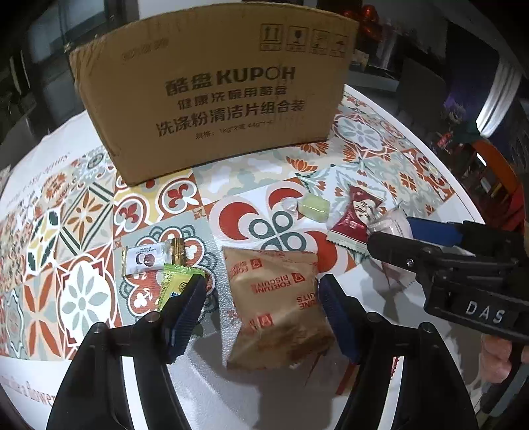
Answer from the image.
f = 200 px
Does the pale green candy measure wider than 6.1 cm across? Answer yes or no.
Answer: no
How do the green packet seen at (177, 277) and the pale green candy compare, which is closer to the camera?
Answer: The closer one is the green packet.
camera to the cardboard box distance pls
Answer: Maybe 11.5 cm.
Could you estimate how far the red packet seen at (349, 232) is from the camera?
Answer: 14.2 cm from the camera.
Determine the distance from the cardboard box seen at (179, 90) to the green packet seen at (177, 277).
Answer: They're about 13.3 cm apart.
